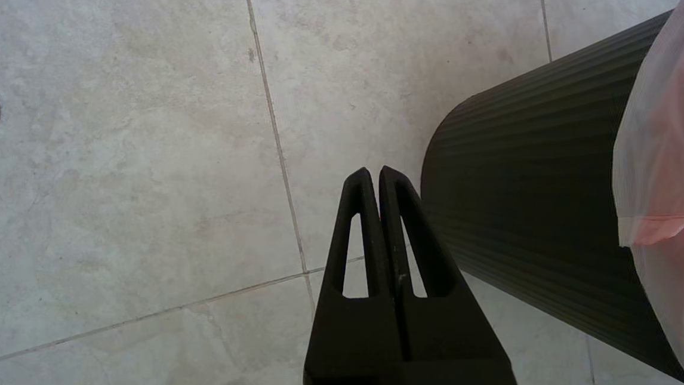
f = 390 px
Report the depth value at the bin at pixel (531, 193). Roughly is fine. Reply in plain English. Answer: That's 9in.
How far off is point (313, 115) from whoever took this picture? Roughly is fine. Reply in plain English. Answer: Maybe 14in.
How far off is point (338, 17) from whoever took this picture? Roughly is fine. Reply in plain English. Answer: Estimated at 14in.
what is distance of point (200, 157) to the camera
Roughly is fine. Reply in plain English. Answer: Looks like 13in.
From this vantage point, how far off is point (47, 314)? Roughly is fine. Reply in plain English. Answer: 12in or so.
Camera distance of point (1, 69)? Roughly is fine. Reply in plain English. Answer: The depth is 11in.
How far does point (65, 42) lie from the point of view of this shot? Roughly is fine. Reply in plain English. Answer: Somewhere near 11in.
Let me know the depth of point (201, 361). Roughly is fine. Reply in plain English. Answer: Its depth is about 13in.
